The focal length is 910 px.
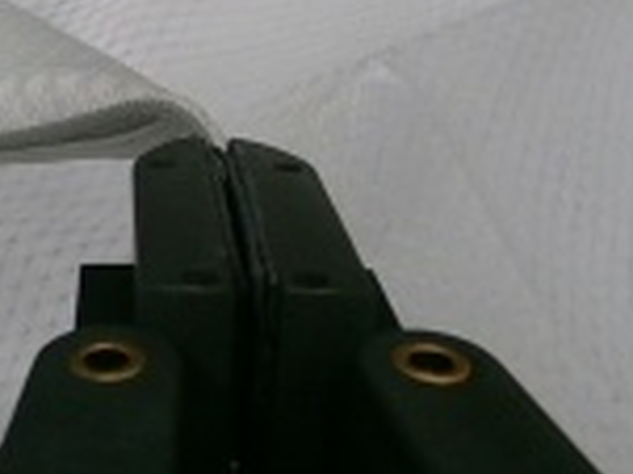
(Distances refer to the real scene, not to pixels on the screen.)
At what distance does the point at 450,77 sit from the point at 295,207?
0.213 metres

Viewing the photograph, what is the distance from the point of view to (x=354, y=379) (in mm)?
77

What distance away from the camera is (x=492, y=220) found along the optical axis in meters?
0.280

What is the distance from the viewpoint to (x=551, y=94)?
0.304 m

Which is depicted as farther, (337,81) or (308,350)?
(337,81)

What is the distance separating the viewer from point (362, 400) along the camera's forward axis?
0.247ft

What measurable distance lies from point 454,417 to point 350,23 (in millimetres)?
247

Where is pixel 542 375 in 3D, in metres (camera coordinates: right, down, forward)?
(0.058, 0.036, 0.262)

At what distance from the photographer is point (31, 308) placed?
0.237 metres

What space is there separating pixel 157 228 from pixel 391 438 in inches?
1.33

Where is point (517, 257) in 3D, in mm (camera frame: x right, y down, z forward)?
(55, 5, 276)

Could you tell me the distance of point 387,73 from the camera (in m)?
0.296

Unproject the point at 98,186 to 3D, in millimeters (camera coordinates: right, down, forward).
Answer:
(-62, -14, 253)

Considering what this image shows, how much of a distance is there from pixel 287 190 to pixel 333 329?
0.023 meters

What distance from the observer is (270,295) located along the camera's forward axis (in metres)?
0.084

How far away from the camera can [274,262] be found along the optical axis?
0.281 ft

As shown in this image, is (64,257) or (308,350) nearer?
(308,350)

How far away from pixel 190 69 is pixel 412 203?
80 millimetres

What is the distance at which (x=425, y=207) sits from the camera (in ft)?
0.910

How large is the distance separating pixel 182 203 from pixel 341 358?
25 millimetres

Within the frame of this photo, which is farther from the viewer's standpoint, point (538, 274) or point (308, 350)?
point (538, 274)
